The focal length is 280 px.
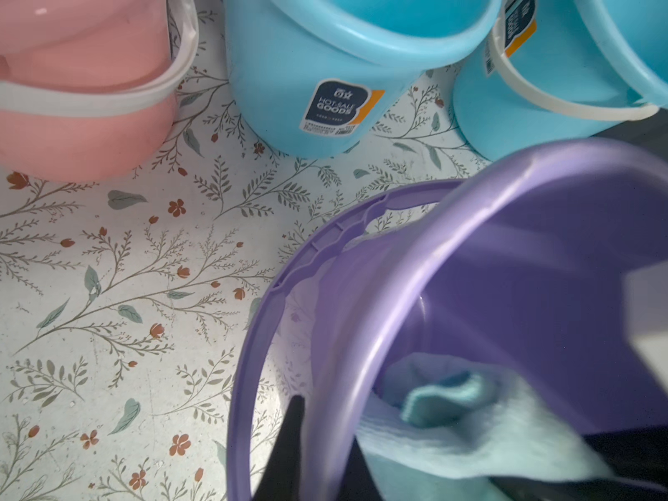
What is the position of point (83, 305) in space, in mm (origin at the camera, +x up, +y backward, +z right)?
(-44, -224, -214)

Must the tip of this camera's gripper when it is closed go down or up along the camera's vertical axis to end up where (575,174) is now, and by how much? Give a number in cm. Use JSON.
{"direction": "up", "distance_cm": 7.1}

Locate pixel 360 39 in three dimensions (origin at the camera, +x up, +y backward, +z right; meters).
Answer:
(0.109, -0.156, 0.014)

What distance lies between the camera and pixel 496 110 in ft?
1.205

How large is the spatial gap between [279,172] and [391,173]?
148mm

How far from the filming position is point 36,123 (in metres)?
0.145

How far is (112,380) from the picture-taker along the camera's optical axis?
222 mm

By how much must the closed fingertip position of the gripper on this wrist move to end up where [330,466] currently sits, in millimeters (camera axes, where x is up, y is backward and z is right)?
(7, 35, 6)

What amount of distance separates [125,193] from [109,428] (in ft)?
0.625

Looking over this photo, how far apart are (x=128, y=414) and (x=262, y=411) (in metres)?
0.112

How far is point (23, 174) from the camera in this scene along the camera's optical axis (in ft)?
0.736

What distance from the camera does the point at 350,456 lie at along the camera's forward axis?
67 mm

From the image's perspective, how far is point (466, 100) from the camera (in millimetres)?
399

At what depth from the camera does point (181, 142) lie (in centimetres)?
27.9

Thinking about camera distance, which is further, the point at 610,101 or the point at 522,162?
the point at 610,101

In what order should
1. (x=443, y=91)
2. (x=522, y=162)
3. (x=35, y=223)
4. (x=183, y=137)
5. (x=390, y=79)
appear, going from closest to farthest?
(x=522, y=162) < (x=390, y=79) < (x=35, y=223) < (x=183, y=137) < (x=443, y=91)

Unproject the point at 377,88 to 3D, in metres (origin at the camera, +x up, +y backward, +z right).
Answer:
(0.110, -0.207, 0.031)

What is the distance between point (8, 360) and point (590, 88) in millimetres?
557

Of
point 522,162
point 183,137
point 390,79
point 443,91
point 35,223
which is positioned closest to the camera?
point 522,162

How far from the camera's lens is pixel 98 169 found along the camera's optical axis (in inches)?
8.63

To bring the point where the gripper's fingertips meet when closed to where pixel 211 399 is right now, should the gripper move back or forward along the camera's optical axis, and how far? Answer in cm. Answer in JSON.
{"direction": "forward", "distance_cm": 15.2}

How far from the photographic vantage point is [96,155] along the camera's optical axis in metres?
0.200

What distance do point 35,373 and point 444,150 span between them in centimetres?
50.0

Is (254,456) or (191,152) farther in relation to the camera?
(191,152)

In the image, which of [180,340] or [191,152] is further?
[191,152]

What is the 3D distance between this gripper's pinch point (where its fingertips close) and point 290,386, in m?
0.193

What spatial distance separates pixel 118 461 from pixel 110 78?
0.264 metres
